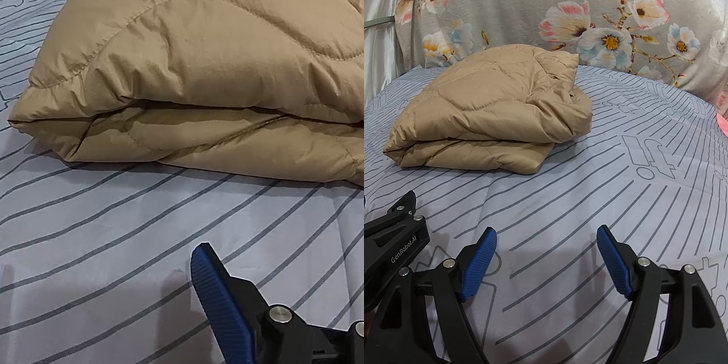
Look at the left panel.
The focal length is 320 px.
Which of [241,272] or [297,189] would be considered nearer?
[241,272]

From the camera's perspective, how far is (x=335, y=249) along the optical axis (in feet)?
0.481

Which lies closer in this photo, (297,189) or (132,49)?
(132,49)

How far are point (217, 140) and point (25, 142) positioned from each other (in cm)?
12.2

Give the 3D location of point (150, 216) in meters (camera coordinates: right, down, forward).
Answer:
(-0.015, 0.017, 0.157)

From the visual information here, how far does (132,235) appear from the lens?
0.488 feet

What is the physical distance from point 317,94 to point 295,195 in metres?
0.058

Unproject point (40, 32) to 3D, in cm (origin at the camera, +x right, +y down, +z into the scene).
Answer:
(-15.3, -17.1, 30.8)

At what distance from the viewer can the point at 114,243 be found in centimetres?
14.4

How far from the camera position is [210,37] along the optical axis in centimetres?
12.5

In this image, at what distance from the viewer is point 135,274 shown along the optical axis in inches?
5.30

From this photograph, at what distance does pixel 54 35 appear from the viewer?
147 mm

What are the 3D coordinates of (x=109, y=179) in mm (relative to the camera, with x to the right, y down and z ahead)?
(-39, -2, 172)

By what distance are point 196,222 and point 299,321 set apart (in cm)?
8.4

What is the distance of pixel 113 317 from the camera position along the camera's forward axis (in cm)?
12.1

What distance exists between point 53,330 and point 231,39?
14.1 centimetres

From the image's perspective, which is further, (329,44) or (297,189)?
(297,189)

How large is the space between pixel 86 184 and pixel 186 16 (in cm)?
10.1

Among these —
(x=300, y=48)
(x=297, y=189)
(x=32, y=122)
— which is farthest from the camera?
(x=297, y=189)

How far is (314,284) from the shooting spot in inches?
5.30

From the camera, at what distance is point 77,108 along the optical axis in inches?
5.49

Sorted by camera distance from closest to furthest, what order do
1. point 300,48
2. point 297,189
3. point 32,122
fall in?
point 300,48 → point 32,122 → point 297,189

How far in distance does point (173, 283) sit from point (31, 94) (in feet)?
0.374
